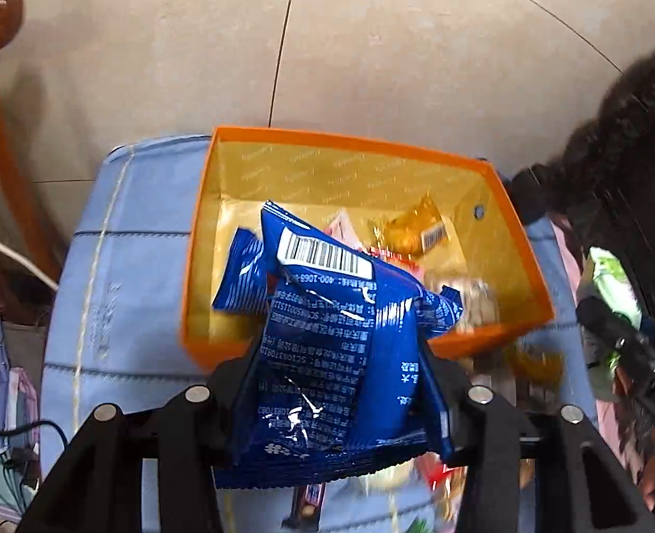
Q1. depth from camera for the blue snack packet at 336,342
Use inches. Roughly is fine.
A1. 4

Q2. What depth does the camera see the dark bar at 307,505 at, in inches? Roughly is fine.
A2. 9

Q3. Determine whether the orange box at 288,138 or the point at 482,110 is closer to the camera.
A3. orange box at 288,138

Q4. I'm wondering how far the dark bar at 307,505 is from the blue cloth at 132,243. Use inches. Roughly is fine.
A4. 13

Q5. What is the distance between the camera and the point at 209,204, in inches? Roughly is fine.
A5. 11

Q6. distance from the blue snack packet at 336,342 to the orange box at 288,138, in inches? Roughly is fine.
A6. 10

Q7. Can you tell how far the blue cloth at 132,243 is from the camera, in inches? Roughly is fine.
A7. 13

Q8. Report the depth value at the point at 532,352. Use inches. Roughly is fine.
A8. 13

